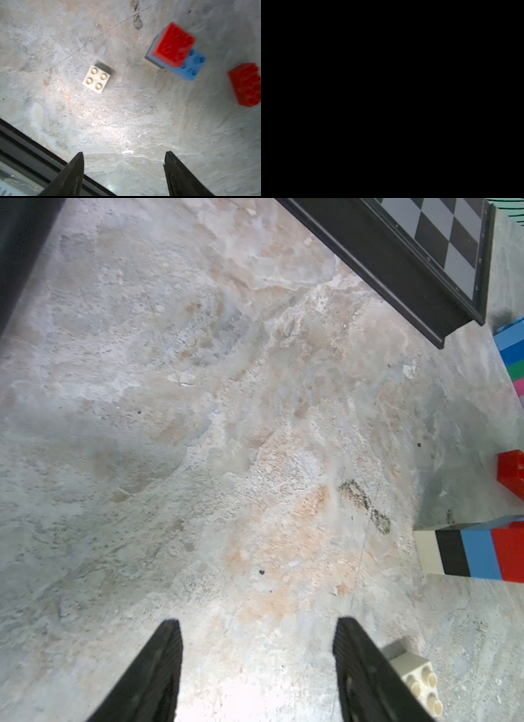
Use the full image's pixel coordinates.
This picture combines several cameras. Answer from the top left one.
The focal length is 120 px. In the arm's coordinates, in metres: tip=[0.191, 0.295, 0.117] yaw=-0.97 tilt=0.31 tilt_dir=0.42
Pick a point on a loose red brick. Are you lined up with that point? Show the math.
Loose red brick: at (247, 84)
Spot straight below the gripper: (119, 111)
Offset right in the picture ≈ 0.206 m
Offset up in the picture ≈ 0.046 m
Picture right, in the arm's axes = (cos(yaw), sin(yaw)) = (cos(-0.97), sin(-0.97)) = (0.565, -0.825)
Picture up, in the arm's axes = (-sin(yaw), cos(yaw)) = (0.825, 0.565)
Move = offset right × picture right + offset up × picture up = 0.206 × (0.565, -0.825) + 0.046 × (0.825, 0.565) = (0.154, -0.144) m
Target = tip + move = (0.191, 0.295) + (0.154, -0.144) = (0.345, 0.151) m
Length of the move = √(0.154² + (-0.144)²) = 0.211 m
Lined up (within 0.02 m)? 0.211 ≥ 0.02, so no
